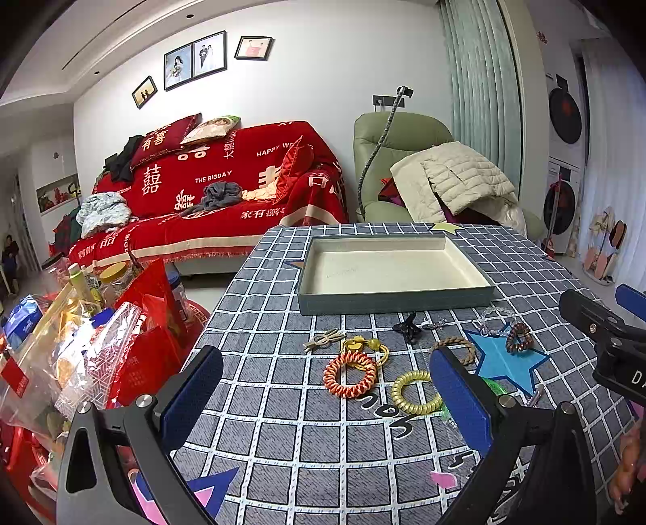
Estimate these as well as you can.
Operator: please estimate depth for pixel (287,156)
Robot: Pixel (287,156) has a depth from the camera of 1.23 m.
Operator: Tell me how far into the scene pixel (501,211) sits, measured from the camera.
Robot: The distance between the lens and pixel (501,211) is 0.81 m.
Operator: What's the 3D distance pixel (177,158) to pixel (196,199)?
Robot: In the real scene, pixel (177,158) and pixel (196,199) are separated by 0.44 m, point to point.
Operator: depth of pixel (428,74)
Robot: Relative to the camera, pixel (428,74) sits at a depth of 1.42 m.
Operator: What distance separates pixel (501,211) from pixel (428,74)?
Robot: Measured in 3D, the distance from pixel (501,211) to pixel (428,74) is 1.53 m.
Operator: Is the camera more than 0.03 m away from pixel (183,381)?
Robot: yep
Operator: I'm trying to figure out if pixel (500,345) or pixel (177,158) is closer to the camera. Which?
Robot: Pixel (500,345) and pixel (177,158) differ in depth, and the closer of them is pixel (500,345).
